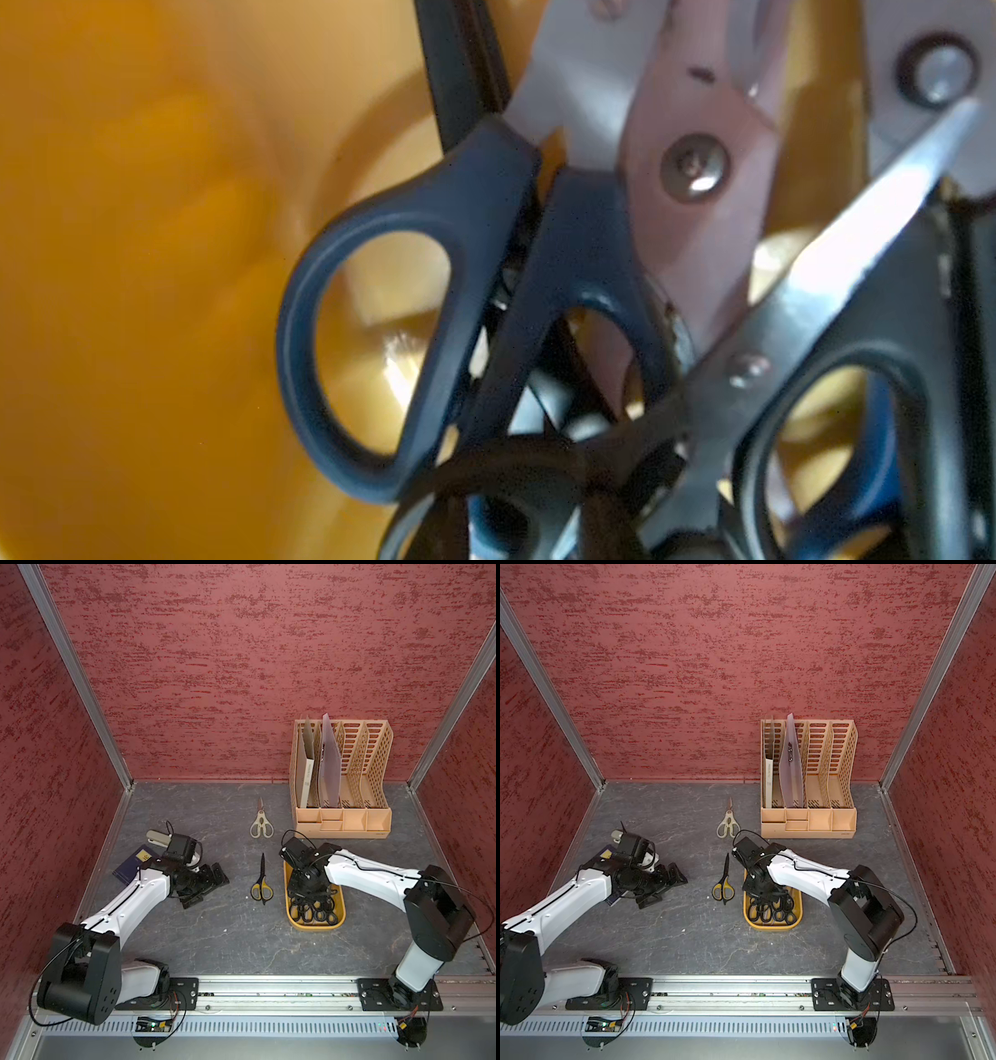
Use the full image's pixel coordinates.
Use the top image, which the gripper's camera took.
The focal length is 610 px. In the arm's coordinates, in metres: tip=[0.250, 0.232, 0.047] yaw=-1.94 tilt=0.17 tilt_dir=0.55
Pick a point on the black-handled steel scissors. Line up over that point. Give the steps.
Black-handled steel scissors: pixel (908, 313)
Spot straight below the gripper: (519, 540)
Error right in the image ≈ 0.052 m
Error up in the image ≈ 0.036 m
Image right, in the arm's axes = (cos(yaw), sin(yaw)) = (cos(-1.94), sin(-1.94)) = (-0.361, -0.933)
Image up, in the arm's axes = (-sin(yaw), cos(yaw)) = (0.933, -0.361)
Move = error right × image right + error up × image up = 0.052 × (-0.361, -0.933) + 0.036 × (0.933, -0.361) = (0.015, -0.062) m
Goal = tip + move = (0.250, 0.232) + (0.015, -0.062) = (0.265, 0.170) m
Length of the move = √(0.015² + (-0.062)²) = 0.064 m
Lined up already (within 0.02 m)? 0.064 ≥ 0.02, so no
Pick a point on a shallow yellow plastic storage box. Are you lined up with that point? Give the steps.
Shallow yellow plastic storage box: pixel (14, 145)
Spot straight below the gripper: (519, 540)
Error right in the image ≈ -0.063 m
Error up in the image ≈ 0.058 m
Image right, in the arm's axes = (cos(yaw), sin(yaw)) = (cos(-1.94), sin(-1.94)) = (-0.361, -0.933)
Image up, in the arm's axes = (-sin(yaw), cos(yaw)) = (0.933, -0.361)
Move = error right × image right + error up × image up = -0.063 × (-0.361, -0.933) + 0.058 × (0.933, -0.361) = (0.077, 0.038) m
Goal = tip + move = (0.250, 0.232) + (0.077, 0.038) = (0.327, 0.270) m
Length of the move = √(0.077² + 0.038²) = 0.086 m
Lined up (within 0.02 m)? 0.086 ≥ 0.02, so no
